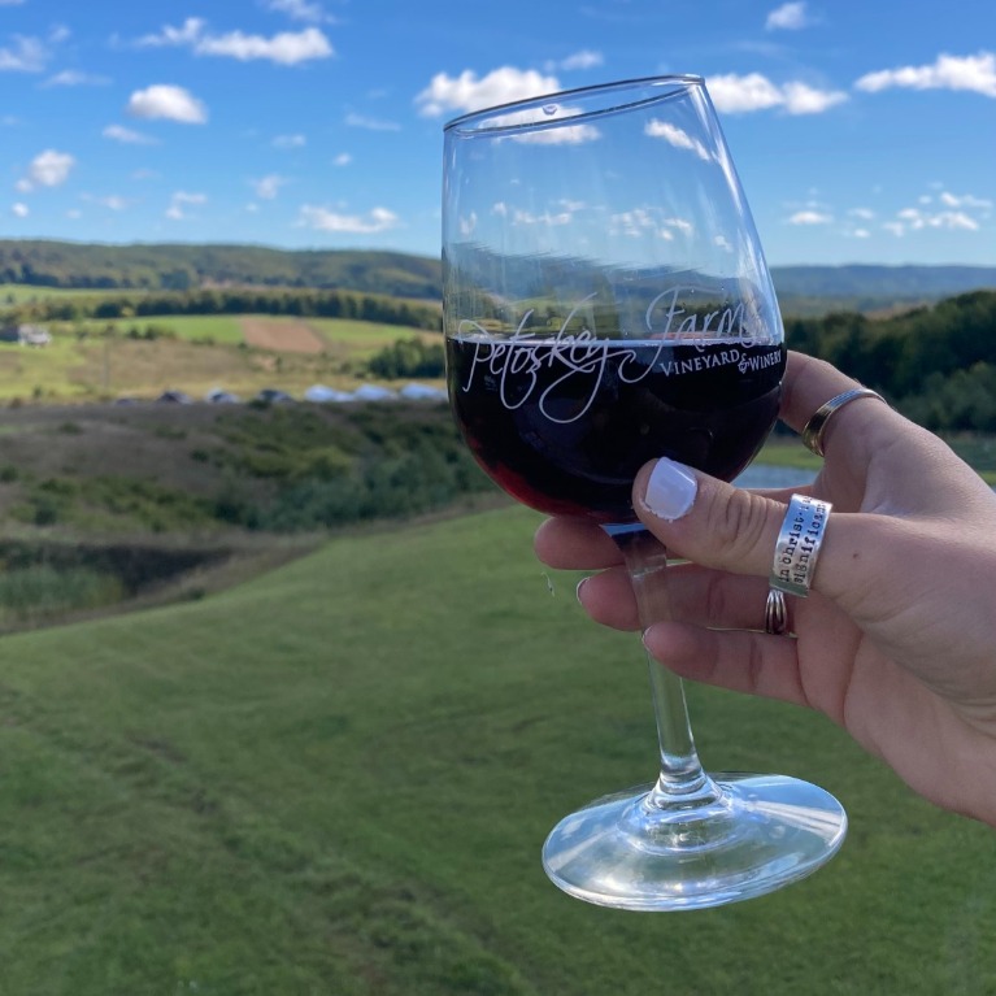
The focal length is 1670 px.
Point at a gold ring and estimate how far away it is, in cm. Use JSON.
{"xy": [825, 417], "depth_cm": 41.6}
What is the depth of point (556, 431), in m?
0.331
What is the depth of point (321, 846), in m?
0.447
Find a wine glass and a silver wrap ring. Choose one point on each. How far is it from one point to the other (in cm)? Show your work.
Wine glass: pixel (605, 395), depth: about 32.6 cm
Silver wrap ring: pixel (799, 546), depth: about 34.3 cm
Offset across the image: about 5.0 cm
Depth offset = 34.3 - 32.6 = 1.7 cm
Straight-line distance = sqrt(offset across the image^2 + depth offset^2) = sqrt(5.0^2 + 1.7^2) = 5.3 cm
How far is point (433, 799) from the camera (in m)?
0.471
